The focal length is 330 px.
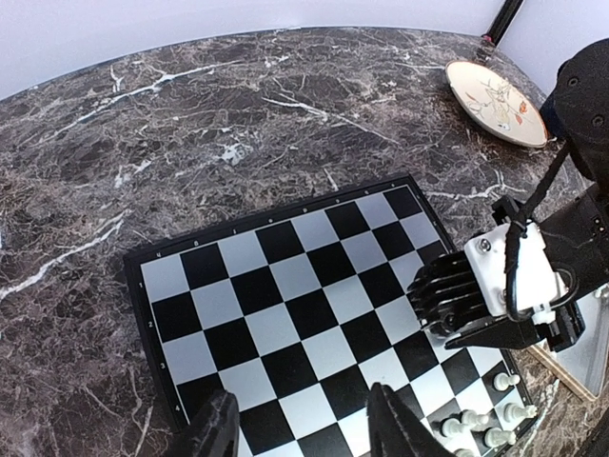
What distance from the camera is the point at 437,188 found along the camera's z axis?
1.113 ft

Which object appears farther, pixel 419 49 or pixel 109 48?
pixel 419 49

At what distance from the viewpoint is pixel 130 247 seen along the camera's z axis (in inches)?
10.14

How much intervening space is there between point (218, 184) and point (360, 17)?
1.510 feet

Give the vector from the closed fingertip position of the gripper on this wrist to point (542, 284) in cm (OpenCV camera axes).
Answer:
(12.5, -2.6, 4.2)

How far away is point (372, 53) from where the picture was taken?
459mm

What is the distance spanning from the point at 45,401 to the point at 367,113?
449 millimetres

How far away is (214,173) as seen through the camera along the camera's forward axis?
305 mm

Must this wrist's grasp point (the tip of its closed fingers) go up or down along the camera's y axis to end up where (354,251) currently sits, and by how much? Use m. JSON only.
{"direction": "up", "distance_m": 0.036}

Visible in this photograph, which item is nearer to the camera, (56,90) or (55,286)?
(55,286)

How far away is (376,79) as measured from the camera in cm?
42.2

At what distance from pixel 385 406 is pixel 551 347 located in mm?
144

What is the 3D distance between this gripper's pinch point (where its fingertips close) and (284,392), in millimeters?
129

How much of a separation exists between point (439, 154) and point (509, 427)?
309mm

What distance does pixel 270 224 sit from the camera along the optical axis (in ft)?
0.88

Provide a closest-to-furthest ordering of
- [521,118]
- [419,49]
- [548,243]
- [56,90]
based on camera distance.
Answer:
[548,243]
[56,90]
[521,118]
[419,49]

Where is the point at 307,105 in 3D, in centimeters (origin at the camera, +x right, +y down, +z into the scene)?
(1.4, -14.8, 37.1)

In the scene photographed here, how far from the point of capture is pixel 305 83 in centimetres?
39.2

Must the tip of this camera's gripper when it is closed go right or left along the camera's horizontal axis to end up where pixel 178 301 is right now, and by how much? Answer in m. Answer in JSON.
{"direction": "left", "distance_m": 0.089}

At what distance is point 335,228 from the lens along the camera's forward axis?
0.28 metres

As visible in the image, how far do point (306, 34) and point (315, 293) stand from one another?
0.42 m

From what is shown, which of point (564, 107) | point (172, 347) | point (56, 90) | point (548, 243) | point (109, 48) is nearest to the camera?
point (564, 107)

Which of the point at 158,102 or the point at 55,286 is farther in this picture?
the point at 158,102

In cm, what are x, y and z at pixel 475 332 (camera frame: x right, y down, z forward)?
(12.1, 6.9, 19.0)

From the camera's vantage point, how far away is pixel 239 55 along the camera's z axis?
40.6 cm

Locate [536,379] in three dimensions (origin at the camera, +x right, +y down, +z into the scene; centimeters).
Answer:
(24.3, 15.2, 24.5)

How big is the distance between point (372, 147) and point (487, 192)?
0.510ft
